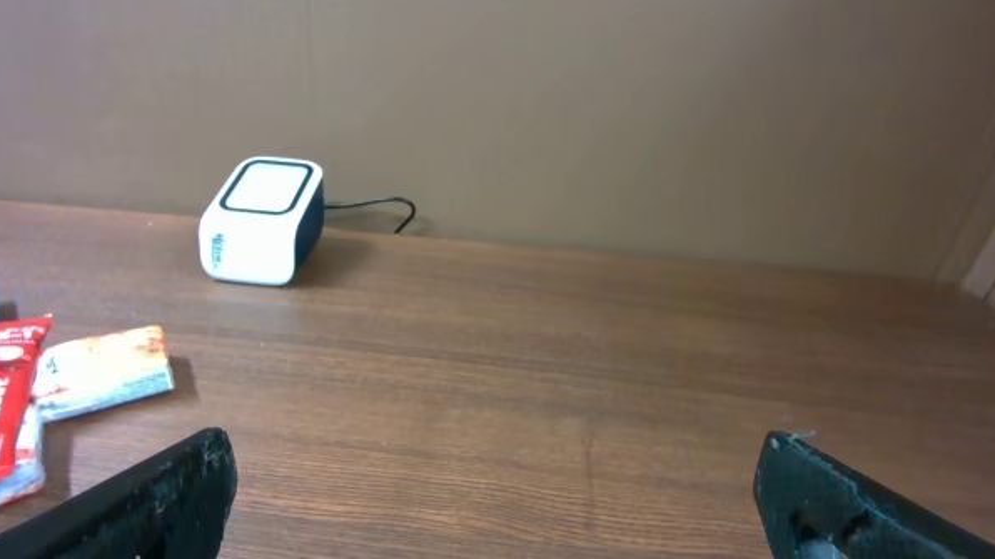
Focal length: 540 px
lateral offset of the red pouch at (x=2, y=381) from the gripper fingers? Measure in centimeters. Digits only. Count right as positive.
Answer:
-29
From the tips of the fingers, how far forward along the approach axis is the red pouch at (x=2, y=381)? Measure in centimeters. Digits only.
Answer:
18
